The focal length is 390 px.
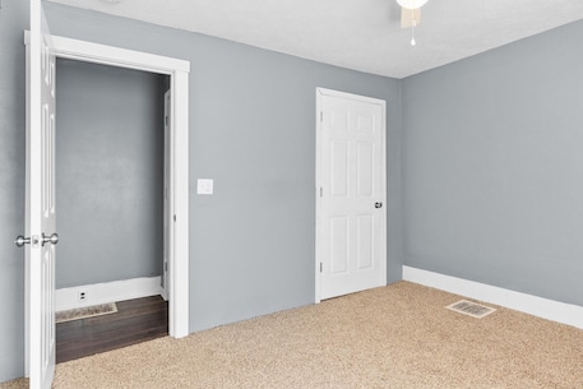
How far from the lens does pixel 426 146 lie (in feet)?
13.7

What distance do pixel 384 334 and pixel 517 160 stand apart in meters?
1.91

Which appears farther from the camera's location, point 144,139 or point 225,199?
point 144,139

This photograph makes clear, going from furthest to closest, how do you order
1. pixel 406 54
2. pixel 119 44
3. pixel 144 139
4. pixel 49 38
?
pixel 144 139
pixel 406 54
pixel 119 44
pixel 49 38

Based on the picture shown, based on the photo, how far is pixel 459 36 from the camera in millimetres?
3118

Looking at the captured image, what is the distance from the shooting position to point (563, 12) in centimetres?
263

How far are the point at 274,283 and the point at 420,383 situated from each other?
1658mm

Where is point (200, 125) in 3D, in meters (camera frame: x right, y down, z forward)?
(-0.71, -0.55, 3.24)

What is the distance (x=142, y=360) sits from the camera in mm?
2781

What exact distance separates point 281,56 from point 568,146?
255cm

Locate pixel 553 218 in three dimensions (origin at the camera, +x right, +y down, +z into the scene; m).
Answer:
(2.15, 0.20, 3.04)

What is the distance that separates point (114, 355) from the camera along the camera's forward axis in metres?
2.88

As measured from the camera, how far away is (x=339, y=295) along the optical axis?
13.2ft

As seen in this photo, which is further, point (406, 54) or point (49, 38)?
point (406, 54)

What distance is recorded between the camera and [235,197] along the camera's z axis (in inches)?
134

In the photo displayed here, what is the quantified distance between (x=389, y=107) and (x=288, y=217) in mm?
1797

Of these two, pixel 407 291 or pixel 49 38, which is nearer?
pixel 49 38

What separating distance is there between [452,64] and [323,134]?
1503 millimetres

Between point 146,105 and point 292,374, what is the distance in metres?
3.17

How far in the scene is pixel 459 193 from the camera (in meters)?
3.82

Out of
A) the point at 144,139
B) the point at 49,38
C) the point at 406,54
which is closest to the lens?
the point at 49,38

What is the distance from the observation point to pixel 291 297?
146 inches

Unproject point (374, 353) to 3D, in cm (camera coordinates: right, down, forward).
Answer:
(57, 109, 268)
